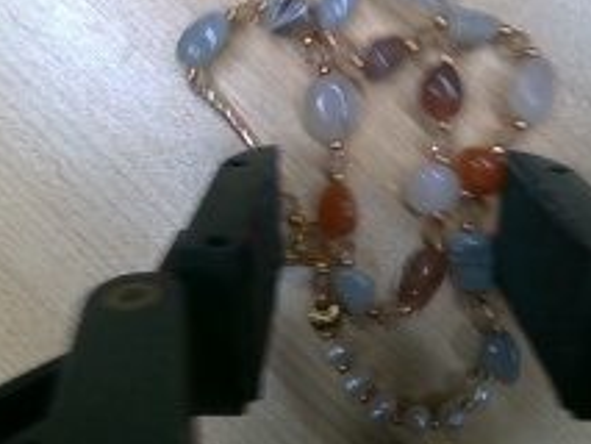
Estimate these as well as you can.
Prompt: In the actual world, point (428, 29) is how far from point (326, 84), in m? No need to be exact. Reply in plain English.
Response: I'd say 0.02 m.

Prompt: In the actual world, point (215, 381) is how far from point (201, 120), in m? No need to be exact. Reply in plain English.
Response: I'd say 0.05 m.

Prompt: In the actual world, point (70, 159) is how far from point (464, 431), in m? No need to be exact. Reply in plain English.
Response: I'd say 0.09 m.

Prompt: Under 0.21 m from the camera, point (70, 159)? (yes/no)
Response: yes

